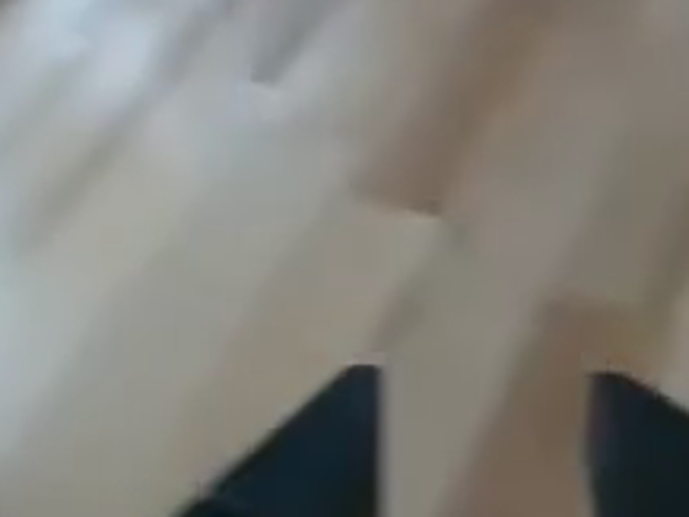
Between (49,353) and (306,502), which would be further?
(49,353)

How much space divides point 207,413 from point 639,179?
0.539ft

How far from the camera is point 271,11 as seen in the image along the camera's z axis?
45.5cm

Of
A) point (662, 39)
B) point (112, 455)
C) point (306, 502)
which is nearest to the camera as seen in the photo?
point (306, 502)

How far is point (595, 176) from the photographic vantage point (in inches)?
13.91

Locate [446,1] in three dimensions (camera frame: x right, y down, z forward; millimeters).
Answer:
(44, -110, 437)

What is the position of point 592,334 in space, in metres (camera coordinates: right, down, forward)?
(0.076, 0.023, 0.311)

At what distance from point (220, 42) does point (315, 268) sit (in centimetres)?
14.1

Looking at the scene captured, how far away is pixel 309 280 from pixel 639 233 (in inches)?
4.36

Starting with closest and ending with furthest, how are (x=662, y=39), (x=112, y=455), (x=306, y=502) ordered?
(x=306, y=502) → (x=112, y=455) → (x=662, y=39)

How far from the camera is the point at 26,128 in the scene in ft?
1.42

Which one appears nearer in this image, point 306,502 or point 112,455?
point 306,502

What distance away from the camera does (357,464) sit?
83mm

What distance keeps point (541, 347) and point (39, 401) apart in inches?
6.39

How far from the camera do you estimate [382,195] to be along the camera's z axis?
14.48 inches

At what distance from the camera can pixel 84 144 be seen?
417mm

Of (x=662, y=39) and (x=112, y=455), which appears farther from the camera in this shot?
(x=662, y=39)

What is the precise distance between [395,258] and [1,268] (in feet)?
0.48

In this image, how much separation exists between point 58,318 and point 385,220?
0.12m

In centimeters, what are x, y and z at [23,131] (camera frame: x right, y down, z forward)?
(-13.1, -5.2, 43.1)

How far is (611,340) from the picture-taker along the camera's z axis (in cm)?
30.8

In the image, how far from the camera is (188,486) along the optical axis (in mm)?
308

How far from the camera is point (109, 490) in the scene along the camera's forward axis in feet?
1.03
